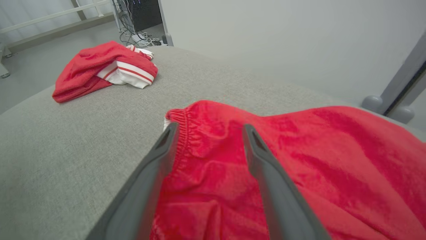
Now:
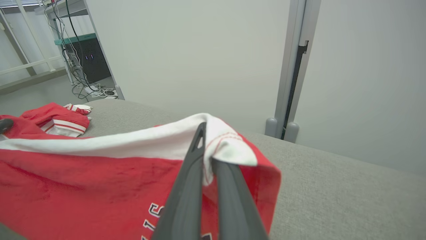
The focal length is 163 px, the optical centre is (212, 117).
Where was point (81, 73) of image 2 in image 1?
[128, 20]
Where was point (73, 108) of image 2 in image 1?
[136, 51]
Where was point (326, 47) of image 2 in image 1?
out of view
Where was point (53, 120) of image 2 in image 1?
[116, 63]
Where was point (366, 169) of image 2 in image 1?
out of view
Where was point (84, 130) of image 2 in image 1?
[152, 79]
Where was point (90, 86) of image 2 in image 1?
[138, 34]
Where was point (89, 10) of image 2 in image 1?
out of view
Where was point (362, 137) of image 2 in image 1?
out of view
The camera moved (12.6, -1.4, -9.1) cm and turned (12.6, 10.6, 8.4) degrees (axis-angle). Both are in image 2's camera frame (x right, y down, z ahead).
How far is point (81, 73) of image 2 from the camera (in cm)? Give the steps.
Same point in image 1: (128, 20)
Lens distortion: small
Corrected for the turn = (128, 20) rotated by (-12.6, -10.6, -8.4) degrees = (85, 70)
Parallax in x = 85 − 81 = 4 px, too small to triangulate
Estimated depth ≈ 168.4 cm
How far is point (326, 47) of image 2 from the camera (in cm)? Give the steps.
Same point in image 1: out of view, so can't triangulate
Estimated depth ≈ 40.1 cm
